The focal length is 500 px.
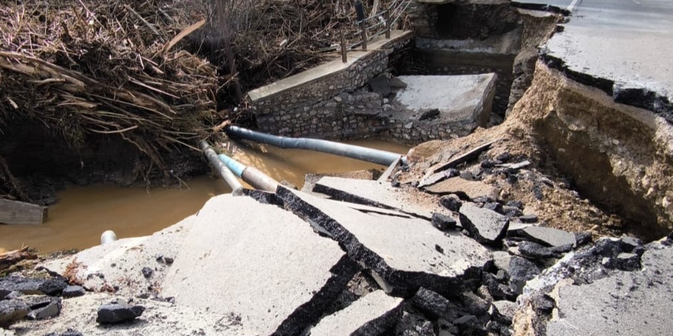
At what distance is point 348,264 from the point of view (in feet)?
10.8

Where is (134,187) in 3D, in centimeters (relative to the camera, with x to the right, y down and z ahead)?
(-368, 35, 850)

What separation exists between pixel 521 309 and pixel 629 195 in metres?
2.78

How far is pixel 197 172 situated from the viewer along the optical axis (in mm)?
9007

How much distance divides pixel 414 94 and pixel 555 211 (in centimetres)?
700

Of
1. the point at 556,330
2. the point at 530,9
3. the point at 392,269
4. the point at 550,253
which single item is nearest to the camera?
the point at 556,330

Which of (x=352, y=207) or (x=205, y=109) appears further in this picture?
(x=205, y=109)

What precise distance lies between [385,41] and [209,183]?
6.30m

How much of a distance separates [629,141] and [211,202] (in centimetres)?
388

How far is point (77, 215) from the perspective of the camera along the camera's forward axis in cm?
746

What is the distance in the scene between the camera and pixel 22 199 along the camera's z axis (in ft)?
23.9

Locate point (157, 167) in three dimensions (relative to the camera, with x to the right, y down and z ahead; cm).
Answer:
(-328, -1, 867)

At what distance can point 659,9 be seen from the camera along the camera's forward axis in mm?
10991

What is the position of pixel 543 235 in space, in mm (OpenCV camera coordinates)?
(1527, 527, 4006)

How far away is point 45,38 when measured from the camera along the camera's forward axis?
8.39 meters

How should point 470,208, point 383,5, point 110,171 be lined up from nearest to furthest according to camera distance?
point 470,208
point 110,171
point 383,5

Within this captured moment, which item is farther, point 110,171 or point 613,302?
point 110,171

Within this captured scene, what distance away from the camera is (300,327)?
2867mm

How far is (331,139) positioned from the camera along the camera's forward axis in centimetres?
1080

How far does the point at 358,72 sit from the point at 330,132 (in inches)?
62.0

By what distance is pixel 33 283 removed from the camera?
3.22 m

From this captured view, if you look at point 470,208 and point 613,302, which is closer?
point 613,302

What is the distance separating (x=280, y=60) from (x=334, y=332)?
9.64 meters
